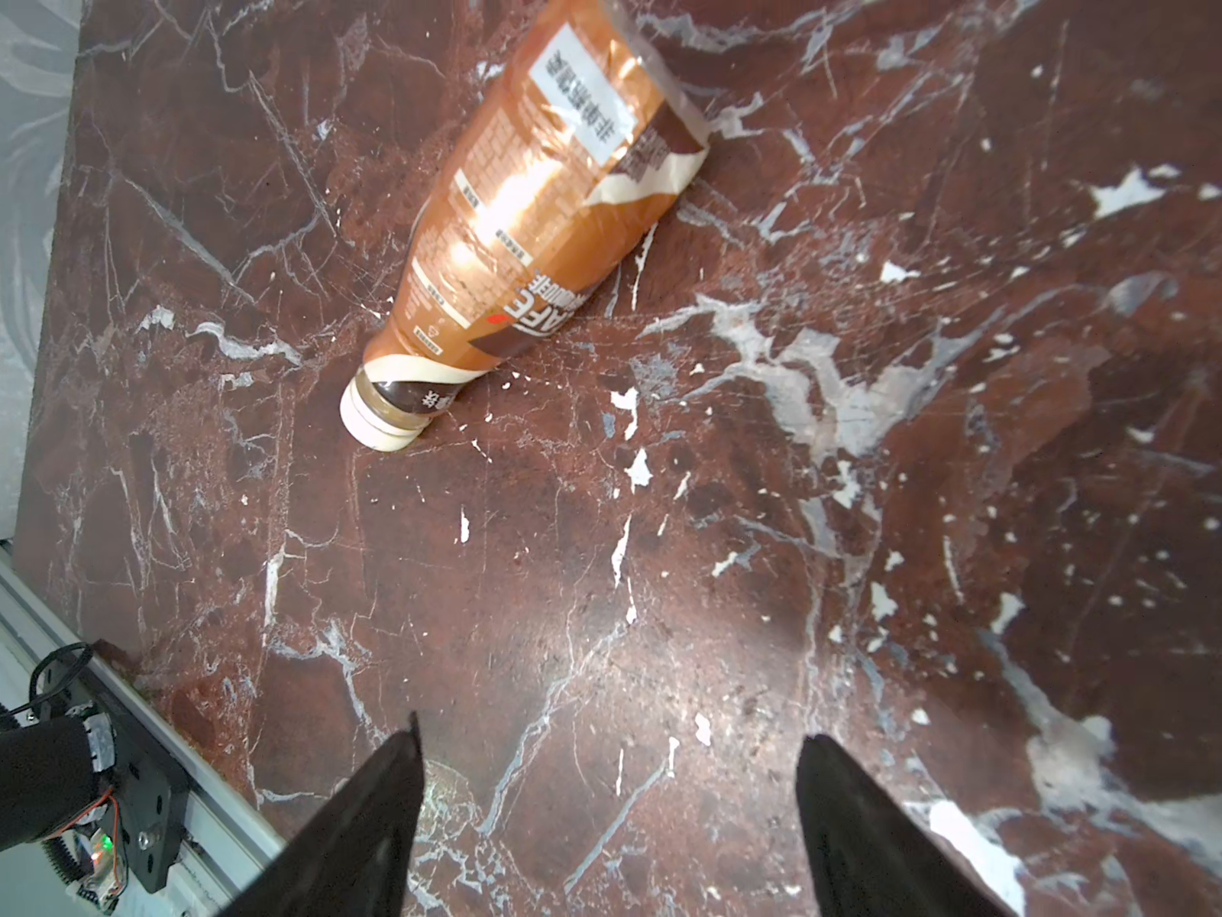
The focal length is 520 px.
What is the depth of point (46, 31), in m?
0.472
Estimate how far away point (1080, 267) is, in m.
0.128
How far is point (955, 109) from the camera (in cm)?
14.1
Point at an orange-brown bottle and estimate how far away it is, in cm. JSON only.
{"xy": [531, 240], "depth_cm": 14.5}
